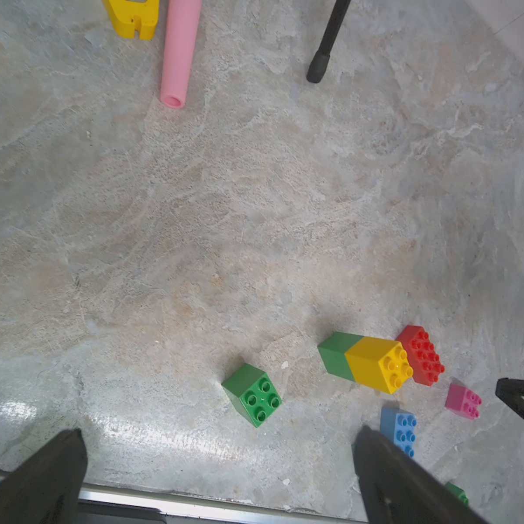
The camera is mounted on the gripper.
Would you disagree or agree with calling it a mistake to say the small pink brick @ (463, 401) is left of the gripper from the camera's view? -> Agree
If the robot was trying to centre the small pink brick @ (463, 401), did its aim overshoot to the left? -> Yes
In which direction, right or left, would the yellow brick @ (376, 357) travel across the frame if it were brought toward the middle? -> Left
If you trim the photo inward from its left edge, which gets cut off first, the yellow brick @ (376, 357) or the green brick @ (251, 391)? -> The green brick
